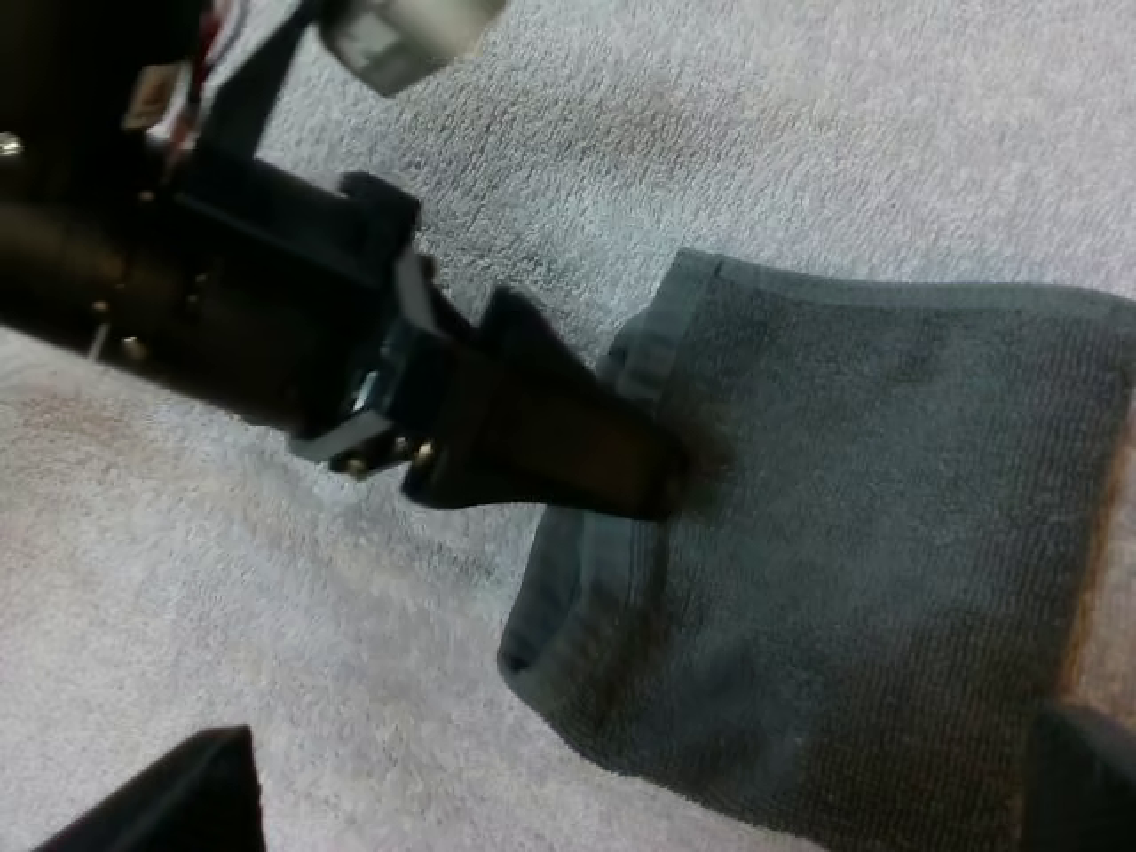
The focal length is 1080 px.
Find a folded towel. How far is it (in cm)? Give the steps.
Location: (888, 535)
Edges: (737, 816), (899, 285)
Span in pixels = sqrt((899 - 737)^2 + (816 - 285)^2) = 555 px
Actual span: about 15.8 cm
Distance from the camera = focal length * actual span / span in pixels = 1080 * 15.8 / 555 = 30.7 cm
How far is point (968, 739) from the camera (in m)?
0.28
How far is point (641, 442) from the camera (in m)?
0.28
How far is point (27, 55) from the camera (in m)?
0.18
